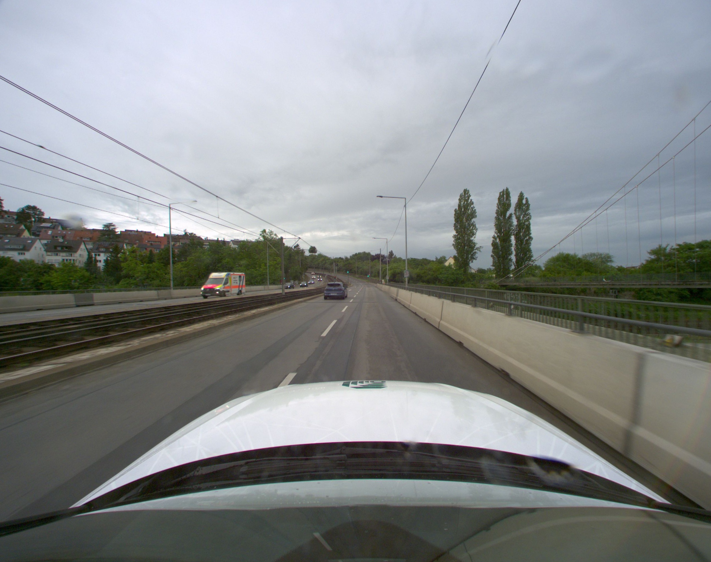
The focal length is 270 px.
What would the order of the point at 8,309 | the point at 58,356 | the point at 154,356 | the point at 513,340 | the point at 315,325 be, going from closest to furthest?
the point at 513,340 < the point at 154,356 < the point at 58,356 < the point at 315,325 < the point at 8,309

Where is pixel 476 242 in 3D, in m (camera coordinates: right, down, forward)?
(31.64, -9.96, 72.71)

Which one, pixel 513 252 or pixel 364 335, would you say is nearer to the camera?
pixel 364 335

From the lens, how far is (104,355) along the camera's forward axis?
221 inches

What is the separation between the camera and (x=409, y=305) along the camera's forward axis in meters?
14.4

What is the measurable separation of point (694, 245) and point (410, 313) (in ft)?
328

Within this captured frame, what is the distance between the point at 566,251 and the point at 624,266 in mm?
14232

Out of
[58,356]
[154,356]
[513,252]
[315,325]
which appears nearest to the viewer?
[154,356]

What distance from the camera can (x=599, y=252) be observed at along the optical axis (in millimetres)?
79125

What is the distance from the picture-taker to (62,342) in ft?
23.7

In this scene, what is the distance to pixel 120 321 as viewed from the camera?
10.2 metres

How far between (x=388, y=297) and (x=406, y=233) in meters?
9.29

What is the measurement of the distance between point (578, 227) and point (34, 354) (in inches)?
2865

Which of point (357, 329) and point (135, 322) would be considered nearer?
point (357, 329)

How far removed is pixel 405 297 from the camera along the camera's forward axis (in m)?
16.5

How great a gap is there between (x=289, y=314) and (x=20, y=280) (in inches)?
4344

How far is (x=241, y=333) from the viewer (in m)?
8.06

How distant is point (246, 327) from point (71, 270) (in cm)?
9574

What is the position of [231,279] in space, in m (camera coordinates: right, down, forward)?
(-14.30, -0.02, 29.48)

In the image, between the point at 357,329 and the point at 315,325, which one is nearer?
the point at 357,329

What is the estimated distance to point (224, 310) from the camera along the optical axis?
15207 mm

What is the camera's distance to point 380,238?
193ft

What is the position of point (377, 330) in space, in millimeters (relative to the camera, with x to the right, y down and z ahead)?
(513, 1562, 8180)
